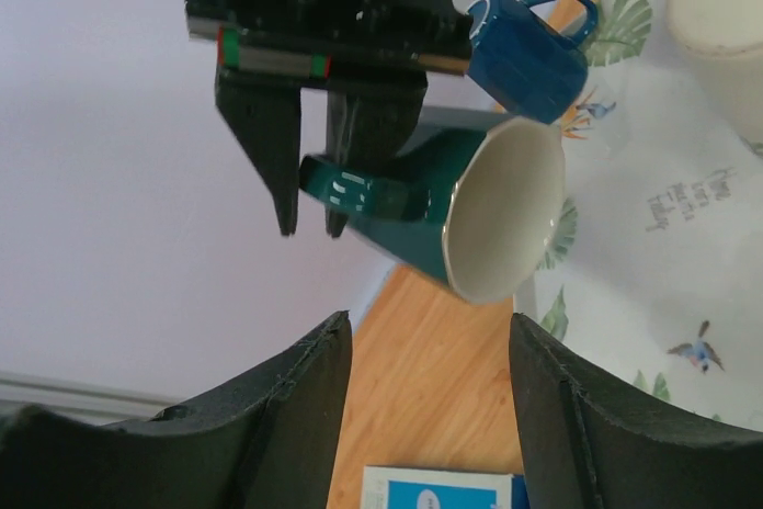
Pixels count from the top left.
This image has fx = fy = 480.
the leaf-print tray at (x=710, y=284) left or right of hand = right
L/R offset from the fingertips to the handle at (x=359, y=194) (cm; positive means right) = -2.7
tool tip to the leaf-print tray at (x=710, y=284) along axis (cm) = 9.7
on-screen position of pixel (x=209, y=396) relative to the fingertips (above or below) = below
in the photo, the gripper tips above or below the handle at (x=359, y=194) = below
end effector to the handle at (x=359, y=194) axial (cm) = 5.3
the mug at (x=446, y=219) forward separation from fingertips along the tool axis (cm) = 5.0
